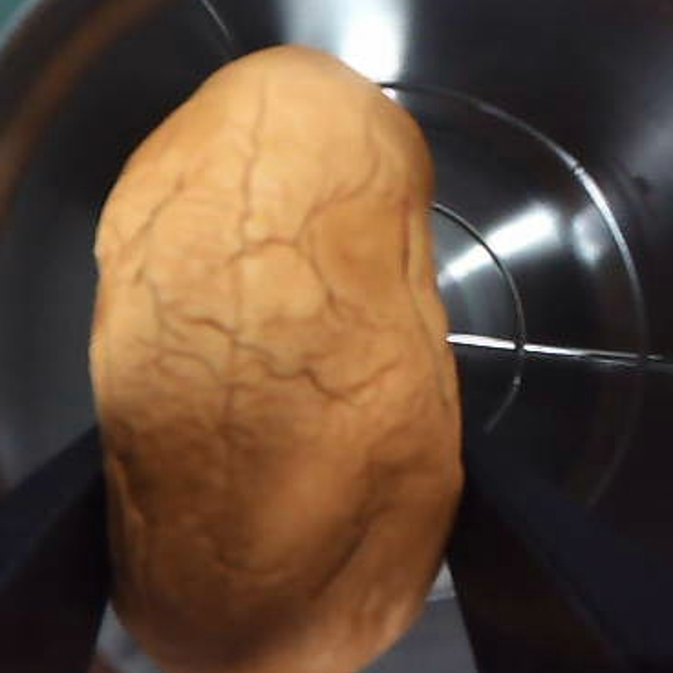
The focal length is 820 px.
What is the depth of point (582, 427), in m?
0.175
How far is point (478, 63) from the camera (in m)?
0.161
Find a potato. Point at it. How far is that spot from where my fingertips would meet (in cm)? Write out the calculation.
Where the fingertips would meet: pixel (284, 440), depth: about 12.3 cm
Potato: pixel (273, 355), depth: about 9.8 cm
Ahead = object depth - fingertip depth = 9.8 - 12.3 = -2.5 cm
Right of the fingertips: about -0.2 cm
Down from the fingertips: about -1.6 cm
Straight-line distance = sqrt(ahead^2 + right^2 + down^2) = sqrt((-2.5)^2 + (-0.2)^2 + (-1.6)^2) = 3.0 cm
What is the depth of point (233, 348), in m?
0.098
